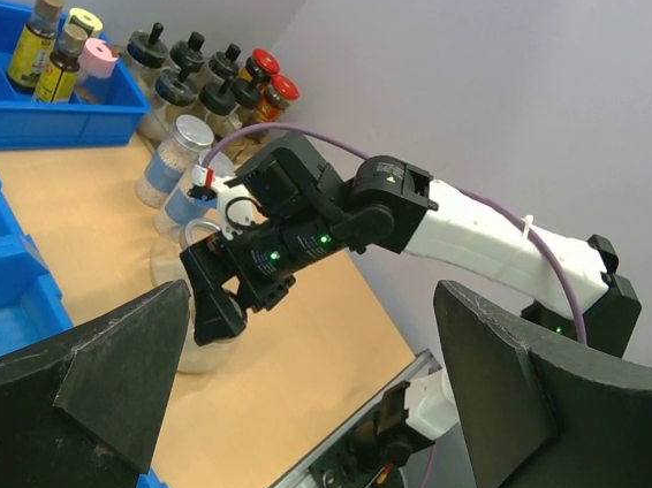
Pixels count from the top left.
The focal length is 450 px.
- the lidded jar at <174, 165> to the surface at <447, 305> straight line: 55.6 cm
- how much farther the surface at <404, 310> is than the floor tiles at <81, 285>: floor tiles not visible
- straight-line distance the surface at <400, 201> to the surface at <149, 180>: 43.4 cm
